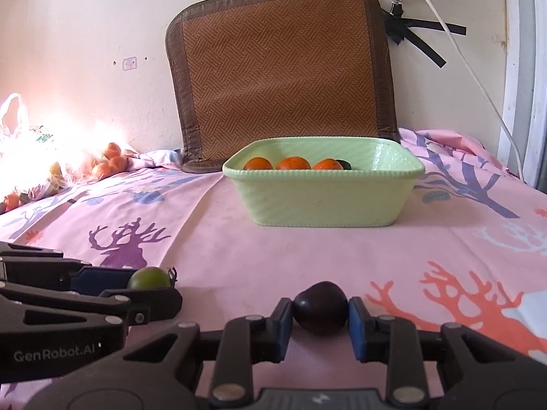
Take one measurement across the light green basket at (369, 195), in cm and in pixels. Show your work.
Real span ~ 14.5 cm
Edges: (233, 181), (415, 181)
Apparent span = 415 - 233 = 182 px
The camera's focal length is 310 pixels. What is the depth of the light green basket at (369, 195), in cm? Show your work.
Depth = focal length * real span / apparent span = 310 * 14.5 / 182 = 24.7 cm
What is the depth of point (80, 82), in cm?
43.6
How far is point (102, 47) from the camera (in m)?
0.41
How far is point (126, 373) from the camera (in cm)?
5.3
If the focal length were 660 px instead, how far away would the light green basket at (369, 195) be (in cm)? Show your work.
Depth = focal length * real span / apparent span = 660 * 14.5 / 182 = 52.6 cm
